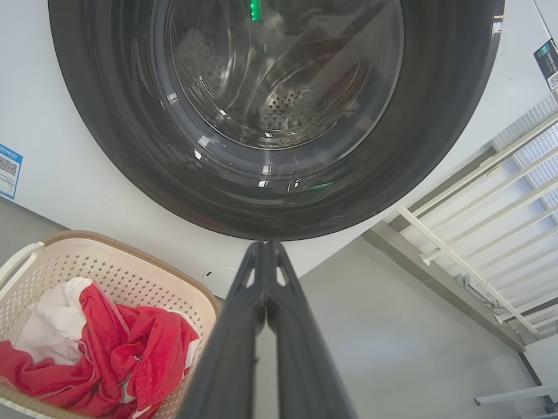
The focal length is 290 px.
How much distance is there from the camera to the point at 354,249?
1330 mm

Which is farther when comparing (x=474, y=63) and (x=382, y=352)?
(x=382, y=352)

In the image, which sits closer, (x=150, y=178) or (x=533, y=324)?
(x=150, y=178)

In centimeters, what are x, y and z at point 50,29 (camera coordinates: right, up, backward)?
(-26.6, 20.9, -29.8)

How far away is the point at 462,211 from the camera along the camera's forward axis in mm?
1425

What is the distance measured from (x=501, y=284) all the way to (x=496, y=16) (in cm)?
188.4

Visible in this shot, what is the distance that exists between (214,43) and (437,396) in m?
1.24

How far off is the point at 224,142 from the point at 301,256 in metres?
0.26

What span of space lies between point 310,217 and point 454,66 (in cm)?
25.3

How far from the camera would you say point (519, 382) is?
1.57 m

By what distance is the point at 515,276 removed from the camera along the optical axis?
1.64 metres

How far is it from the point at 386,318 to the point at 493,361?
3.063ft

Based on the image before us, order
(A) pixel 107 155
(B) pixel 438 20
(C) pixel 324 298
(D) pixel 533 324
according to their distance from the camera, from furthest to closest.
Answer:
(D) pixel 533 324 → (C) pixel 324 298 → (A) pixel 107 155 → (B) pixel 438 20

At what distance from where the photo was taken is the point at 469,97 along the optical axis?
0.32 m

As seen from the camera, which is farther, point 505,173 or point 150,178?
point 505,173

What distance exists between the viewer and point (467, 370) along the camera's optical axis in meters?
1.28

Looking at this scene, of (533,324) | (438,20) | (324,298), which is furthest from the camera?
(533,324)

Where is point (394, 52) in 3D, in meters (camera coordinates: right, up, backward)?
(0.132, 0.180, -0.321)

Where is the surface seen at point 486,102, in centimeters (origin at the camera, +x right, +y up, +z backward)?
(26.9, 14.0, -36.8)

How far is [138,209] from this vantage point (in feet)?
1.53

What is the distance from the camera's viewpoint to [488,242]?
152.5 cm

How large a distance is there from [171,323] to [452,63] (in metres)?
0.46

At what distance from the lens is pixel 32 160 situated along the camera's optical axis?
40.8cm
